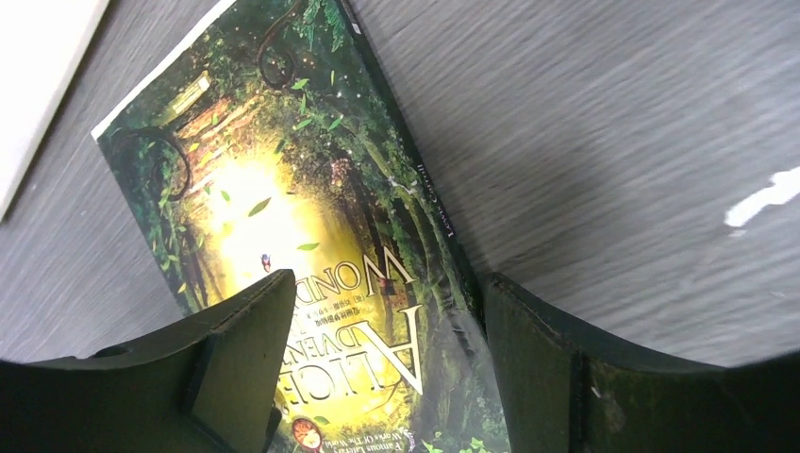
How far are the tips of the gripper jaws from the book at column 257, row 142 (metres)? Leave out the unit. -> 0.077
